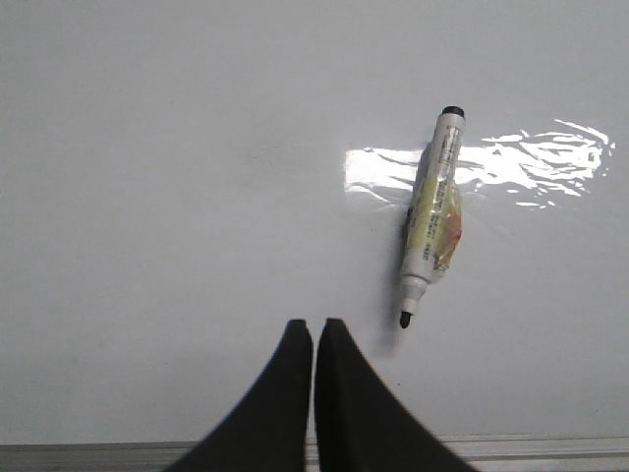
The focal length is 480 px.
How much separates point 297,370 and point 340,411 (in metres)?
0.014

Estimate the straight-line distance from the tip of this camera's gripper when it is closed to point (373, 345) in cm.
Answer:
14.4

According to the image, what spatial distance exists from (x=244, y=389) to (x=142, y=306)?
6.9 centimetres

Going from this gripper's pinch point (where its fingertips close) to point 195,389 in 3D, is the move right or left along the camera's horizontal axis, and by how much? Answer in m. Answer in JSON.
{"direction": "left", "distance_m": 0.059}

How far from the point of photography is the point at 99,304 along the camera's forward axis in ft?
0.835

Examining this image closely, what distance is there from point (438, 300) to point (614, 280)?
0.325 ft

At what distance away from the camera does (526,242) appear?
10.83 inches

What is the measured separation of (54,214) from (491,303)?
24.4cm

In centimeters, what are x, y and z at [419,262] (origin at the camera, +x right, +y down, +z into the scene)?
(5.1, 2.3, 24.0)

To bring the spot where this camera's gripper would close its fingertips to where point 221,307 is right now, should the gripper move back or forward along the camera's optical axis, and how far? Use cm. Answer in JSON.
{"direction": "forward", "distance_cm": 14.0}

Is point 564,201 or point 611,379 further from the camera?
point 564,201

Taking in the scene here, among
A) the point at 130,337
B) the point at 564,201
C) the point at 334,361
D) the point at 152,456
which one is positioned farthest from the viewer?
the point at 564,201

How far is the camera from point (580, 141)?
0.981ft

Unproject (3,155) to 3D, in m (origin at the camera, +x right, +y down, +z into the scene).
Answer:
(-0.180, -0.035, 0.282)

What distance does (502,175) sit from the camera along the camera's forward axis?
289mm

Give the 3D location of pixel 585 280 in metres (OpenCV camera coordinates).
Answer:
(0.148, 0.035, 0.269)

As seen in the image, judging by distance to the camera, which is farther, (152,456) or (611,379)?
(611,379)

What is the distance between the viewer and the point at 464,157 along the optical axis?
0.959 ft

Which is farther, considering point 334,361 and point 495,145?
point 495,145

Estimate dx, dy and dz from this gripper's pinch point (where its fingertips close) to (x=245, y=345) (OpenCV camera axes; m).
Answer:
(-0.036, 0.034, 0.134)

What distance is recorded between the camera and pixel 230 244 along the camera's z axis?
0.881ft

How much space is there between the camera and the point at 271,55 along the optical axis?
313mm

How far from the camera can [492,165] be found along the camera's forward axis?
11.46 inches

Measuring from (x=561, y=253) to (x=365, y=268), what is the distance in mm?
111

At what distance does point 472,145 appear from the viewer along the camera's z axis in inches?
11.63

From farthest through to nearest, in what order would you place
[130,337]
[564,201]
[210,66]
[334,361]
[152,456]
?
[210,66]
[564,201]
[130,337]
[152,456]
[334,361]
